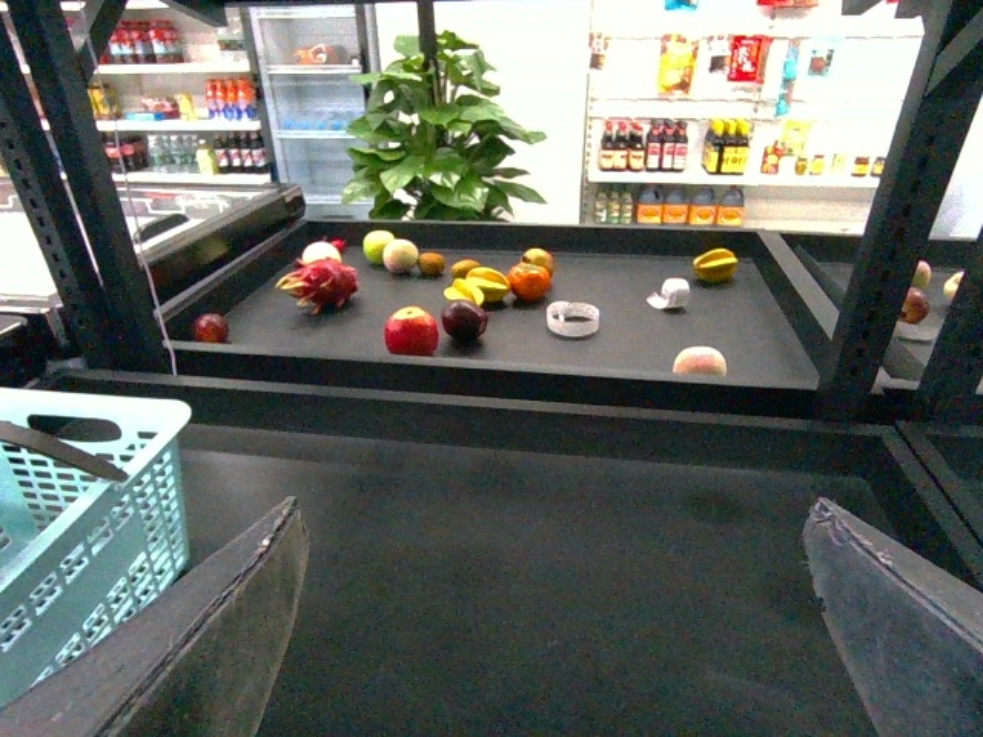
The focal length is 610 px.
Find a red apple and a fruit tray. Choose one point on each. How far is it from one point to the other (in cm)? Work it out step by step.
Red apple: pixel (410, 326), depth ≈ 106.1 cm
Fruit tray: pixel (759, 321), depth ≈ 116.6 cm
Offset across the image ≈ 65.3 cm
Depth offset = 116.6 - 106.1 = 10.5 cm
Distance = sqrt(offset across the image^2 + depth offset^2) = sqrt(65.3^2 + 10.5^2) = 66.1 cm
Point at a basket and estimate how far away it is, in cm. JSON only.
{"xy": [94, 545], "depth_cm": 50.1}
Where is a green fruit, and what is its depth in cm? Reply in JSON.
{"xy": [374, 244], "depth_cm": 149.6}
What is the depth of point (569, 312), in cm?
119.5
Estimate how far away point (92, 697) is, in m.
0.060
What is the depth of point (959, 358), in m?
0.727
